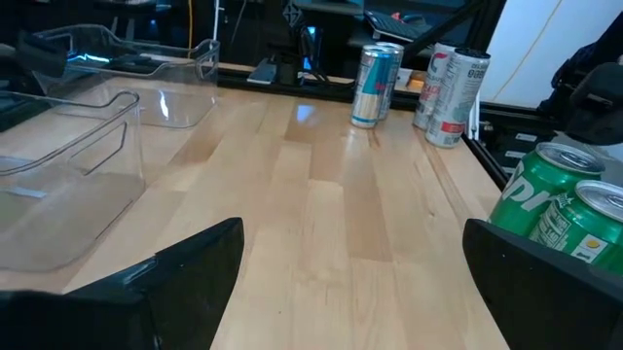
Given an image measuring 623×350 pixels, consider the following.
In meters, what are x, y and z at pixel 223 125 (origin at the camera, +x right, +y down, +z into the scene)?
(-0.154, -0.090, 0.533)

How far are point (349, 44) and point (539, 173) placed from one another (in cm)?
89.4

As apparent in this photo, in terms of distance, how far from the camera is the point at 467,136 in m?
0.614

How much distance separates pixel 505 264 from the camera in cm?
8.3

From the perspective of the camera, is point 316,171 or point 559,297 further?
point 316,171

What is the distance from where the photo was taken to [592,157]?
28.9cm

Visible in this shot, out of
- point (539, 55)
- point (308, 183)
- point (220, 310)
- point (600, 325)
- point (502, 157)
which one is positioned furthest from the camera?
point (539, 55)

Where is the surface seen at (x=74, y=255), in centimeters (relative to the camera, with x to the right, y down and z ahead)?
(-22.0, 7.0, 28.6)

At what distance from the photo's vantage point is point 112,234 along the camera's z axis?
31.1 cm

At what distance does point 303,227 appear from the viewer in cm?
35.1

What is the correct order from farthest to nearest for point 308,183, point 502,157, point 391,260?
point 502,157, point 308,183, point 391,260

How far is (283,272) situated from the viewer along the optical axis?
29.8 centimetres

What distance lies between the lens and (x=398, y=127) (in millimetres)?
612

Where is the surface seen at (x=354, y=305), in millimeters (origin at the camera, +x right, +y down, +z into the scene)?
(36, 112, 277)

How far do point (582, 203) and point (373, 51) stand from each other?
1.289ft

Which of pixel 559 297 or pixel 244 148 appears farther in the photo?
pixel 244 148

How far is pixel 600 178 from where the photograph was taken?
0.268 metres

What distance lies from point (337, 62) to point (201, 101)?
0.695m

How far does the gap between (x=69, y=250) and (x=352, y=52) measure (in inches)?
39.78

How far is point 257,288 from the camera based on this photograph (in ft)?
0.921

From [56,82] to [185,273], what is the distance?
582 mm

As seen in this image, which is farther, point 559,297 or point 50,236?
point 50,236

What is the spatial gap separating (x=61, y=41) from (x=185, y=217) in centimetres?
42.6
